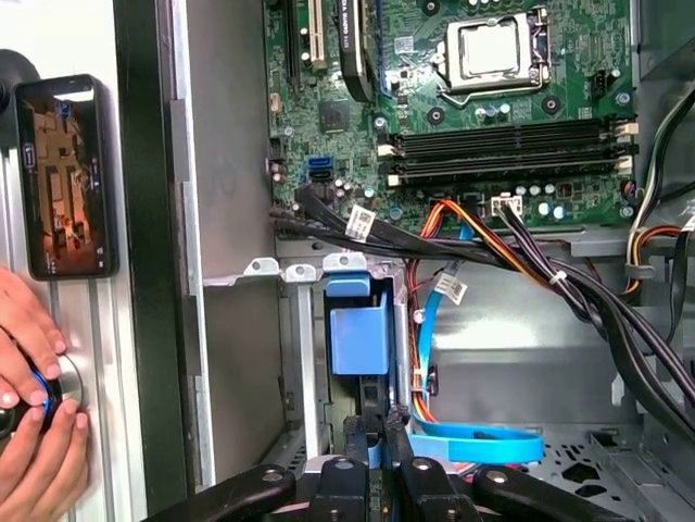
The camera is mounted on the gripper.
Compute the depth of the spot at column 475, row 380 in camera coordinates.
[1] 156mm
[2] 313mm
[3] 78mm
[4] 39mm
2
Report the depth value at the spot at column 52, row 467.
[1] 232mm
[2] 159mm
[3] 109mm
[4] 338mm
4
Please tell me the depth of the spot at column 441, row 198 as seen from the camera.
[1] 149mm
[2] 44mm
[3] 81mm
[4] 275mm
4
Let me check the distance from the spot at column 260, row 390 to the spot at column 475, row 380.
[1] 59mm
[2] 248mm
[3] 96mm
[4] 154mm
4
How far away does the spot at column 542, row 232 sit from the point where this was shot?
[1] 621mm
[2] 294mm
2
Pick the nearer of the spot at column 40, row 211 and the spot at column 260, row 390.
[1] the spot at column 260, row 390
[2] the spot at column 40, row 211
1
Quick one: depth of the spot at column 315, row 157?
[1] 1102mm
[2] 309mm
[3] 164mm
[4] 584mm
2
Now find how far the spot at column 542, row 232 is from the spot at column 52, row 467.
[1] 414mm
[2] 910mm
1
